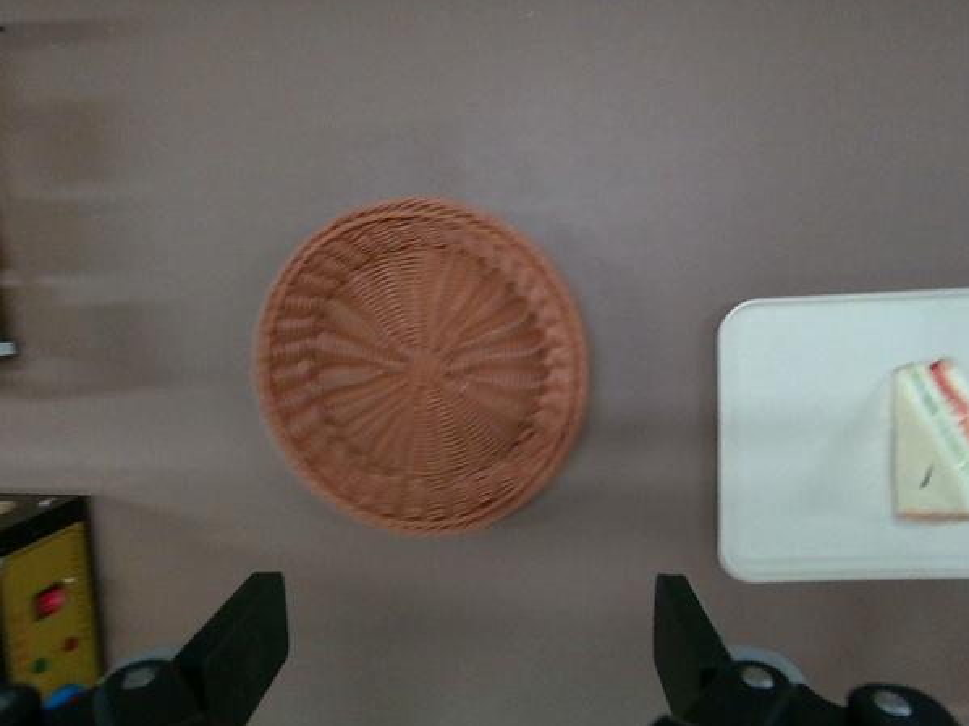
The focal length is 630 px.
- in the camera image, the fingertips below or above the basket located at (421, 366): Below
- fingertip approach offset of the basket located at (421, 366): 42.5 centimeters
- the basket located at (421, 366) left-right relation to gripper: Left
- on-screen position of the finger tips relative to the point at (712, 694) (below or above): Above
